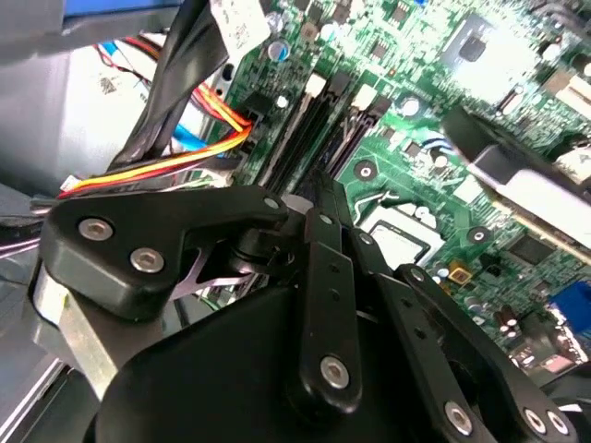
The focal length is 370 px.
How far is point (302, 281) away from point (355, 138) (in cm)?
10.6

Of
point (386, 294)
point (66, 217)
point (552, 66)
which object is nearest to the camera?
point (66, 217)

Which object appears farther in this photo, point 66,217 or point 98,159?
point 98,159

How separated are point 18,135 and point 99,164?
0.175 feet

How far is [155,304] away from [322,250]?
47 mm

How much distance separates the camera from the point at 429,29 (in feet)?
0.497

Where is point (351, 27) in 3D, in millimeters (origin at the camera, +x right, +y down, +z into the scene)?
(24, -81, 154)

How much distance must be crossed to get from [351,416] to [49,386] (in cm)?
21.7

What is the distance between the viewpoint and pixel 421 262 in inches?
8.31

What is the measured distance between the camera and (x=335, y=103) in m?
0.158

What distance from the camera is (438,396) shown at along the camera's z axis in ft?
0.227

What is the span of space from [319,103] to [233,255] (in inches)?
3.33

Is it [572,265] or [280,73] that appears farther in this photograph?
[572,265]

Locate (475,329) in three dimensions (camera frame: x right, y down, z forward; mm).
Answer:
(54, 33, 108)

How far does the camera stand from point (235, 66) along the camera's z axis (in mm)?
170

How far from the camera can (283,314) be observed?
0.271 feet

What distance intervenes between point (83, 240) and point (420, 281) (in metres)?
0.100

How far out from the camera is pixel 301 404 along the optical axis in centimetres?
6.1

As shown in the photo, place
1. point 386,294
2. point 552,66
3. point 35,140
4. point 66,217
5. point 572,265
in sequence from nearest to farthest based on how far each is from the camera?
point 66,217
point 386,294
point 552,66
point 572,265
point 35,140

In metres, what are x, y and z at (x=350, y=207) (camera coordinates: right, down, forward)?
(0.031, -0.006, 0.203)

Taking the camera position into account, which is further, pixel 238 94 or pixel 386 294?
pixel 238 94

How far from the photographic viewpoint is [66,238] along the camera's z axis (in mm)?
69

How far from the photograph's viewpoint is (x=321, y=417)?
61 mm
